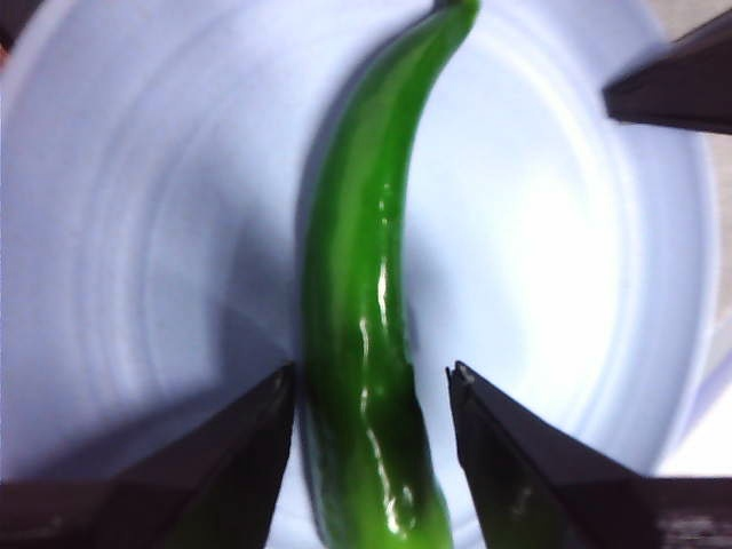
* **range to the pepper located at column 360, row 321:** 0.12 m
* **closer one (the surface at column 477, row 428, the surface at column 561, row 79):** the surface at column 477, row 428
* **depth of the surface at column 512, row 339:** 0.18 m
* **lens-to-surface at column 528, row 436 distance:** 0.09 m
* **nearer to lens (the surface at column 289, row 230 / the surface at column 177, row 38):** the surface at column 177, row 38
